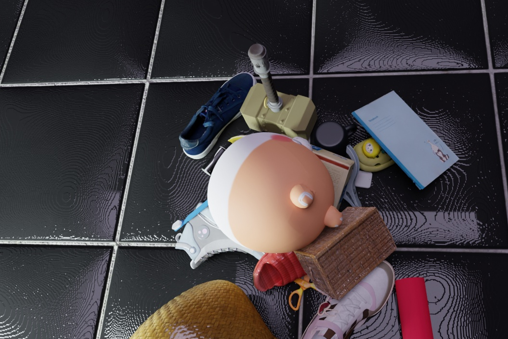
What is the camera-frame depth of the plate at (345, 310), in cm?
102.6
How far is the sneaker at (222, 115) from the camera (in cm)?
120.9
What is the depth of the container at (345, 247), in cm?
98.2
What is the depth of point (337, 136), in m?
1.107
